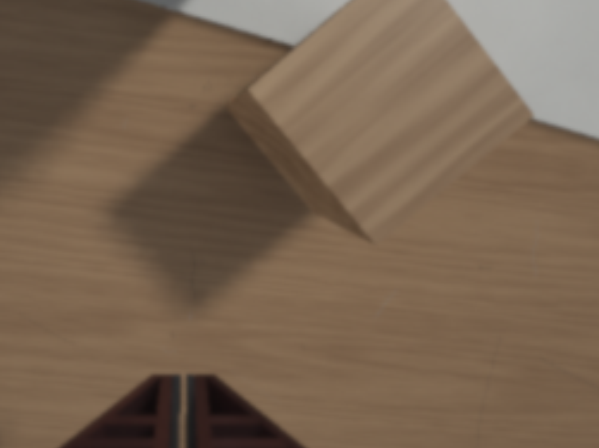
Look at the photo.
Between the point at <309, 306> and the block at <380, 106>, the one closer to the camera is the block at <380, 106>.
The depth of the point at <316, 425> is 184 millimetres.
Along the camera's viewing axis, the point at <170, 141> is 148 millimetres out.
In terms of distance to the camera, between the point at <239, 337> and the point at <390, 184> the larger belongs to the point at <239, 337>.
